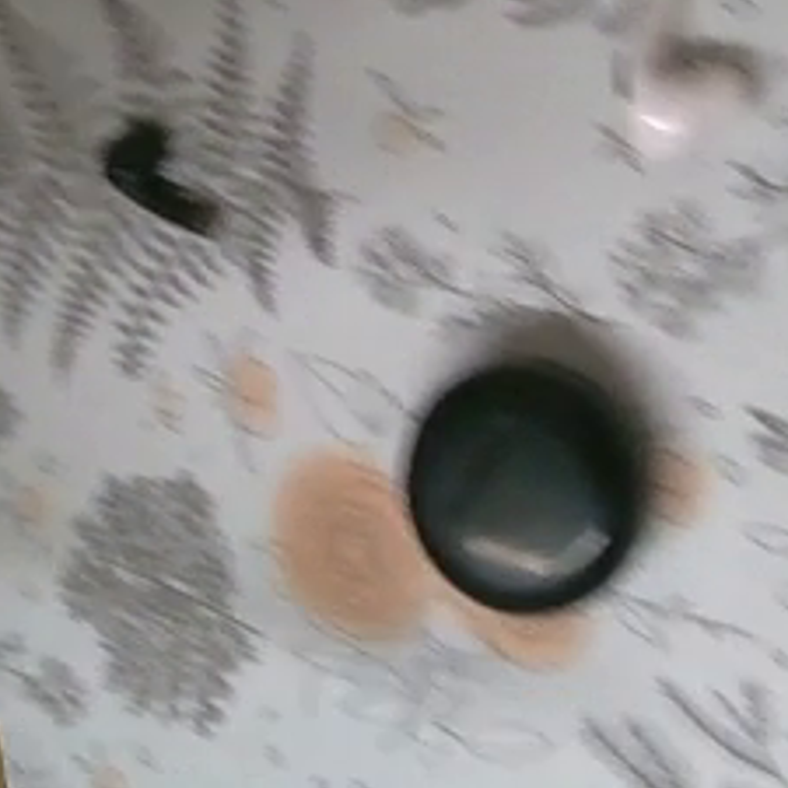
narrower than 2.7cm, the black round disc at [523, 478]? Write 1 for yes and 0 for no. 0
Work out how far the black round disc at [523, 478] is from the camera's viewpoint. 25.3cm
